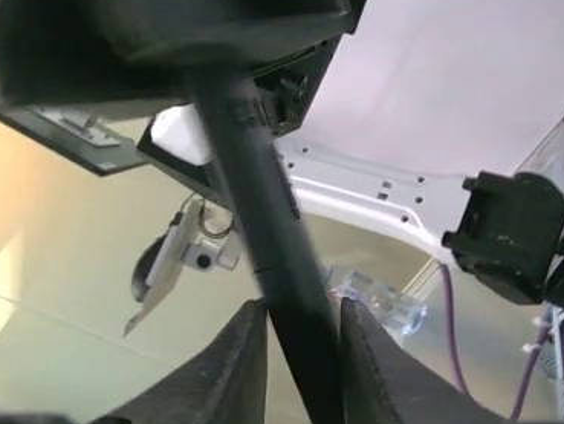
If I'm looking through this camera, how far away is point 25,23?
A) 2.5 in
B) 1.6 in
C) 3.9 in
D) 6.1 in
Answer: C
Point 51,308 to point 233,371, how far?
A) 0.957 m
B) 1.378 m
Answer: B
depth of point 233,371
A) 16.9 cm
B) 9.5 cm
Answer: B
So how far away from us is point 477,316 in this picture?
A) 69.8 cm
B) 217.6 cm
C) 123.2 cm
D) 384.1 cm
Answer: A
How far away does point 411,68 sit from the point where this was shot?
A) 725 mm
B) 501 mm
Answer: A
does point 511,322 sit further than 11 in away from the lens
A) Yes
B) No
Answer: A
